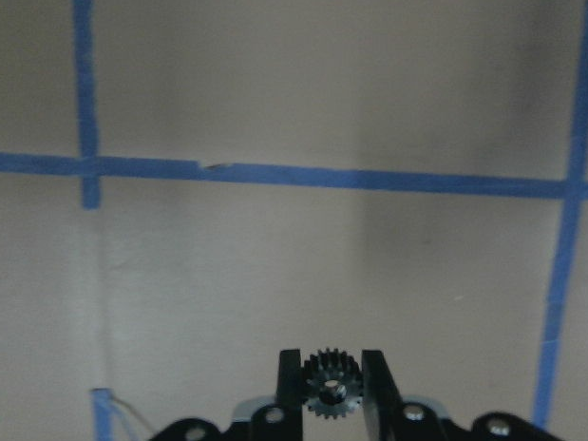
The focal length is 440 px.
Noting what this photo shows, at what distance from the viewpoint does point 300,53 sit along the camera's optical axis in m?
0.212

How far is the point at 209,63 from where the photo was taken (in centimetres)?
21.3

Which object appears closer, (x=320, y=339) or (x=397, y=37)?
(x=397, y=37)

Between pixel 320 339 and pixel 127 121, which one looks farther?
pixel 320 339

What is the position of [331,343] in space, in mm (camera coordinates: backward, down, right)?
(-242, 67, 21)

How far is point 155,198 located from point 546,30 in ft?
0.684

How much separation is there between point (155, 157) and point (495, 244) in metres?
0.181

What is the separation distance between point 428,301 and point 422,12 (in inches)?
5.73

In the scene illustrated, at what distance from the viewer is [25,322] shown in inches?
9.41

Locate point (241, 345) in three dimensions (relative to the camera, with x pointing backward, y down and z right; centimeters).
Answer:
(-24.2, 6.8, -2.9)

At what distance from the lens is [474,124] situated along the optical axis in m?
0.218

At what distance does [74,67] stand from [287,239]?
134 mm

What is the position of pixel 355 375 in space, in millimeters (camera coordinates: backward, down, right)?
(-148, 52, 21)

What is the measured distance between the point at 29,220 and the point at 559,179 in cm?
27.3

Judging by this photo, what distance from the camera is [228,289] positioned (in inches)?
9.27

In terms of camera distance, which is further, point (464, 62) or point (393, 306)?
point (393, 306)

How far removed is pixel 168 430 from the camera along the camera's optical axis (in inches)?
4.26

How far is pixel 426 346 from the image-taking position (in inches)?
9.53

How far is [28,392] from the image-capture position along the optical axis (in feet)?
0.811

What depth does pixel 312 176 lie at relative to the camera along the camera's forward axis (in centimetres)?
22.3

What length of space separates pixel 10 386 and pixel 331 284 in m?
0.188
